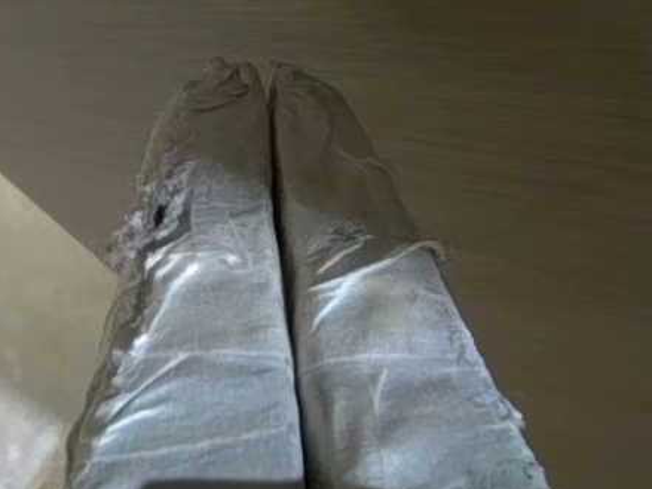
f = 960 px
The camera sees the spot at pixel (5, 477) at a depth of 52.5 cm.
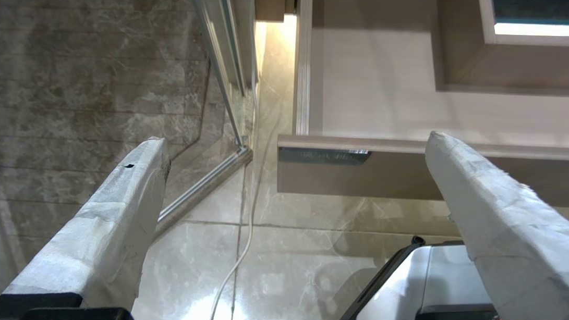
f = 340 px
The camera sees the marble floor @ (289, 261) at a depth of 67.9 cm.
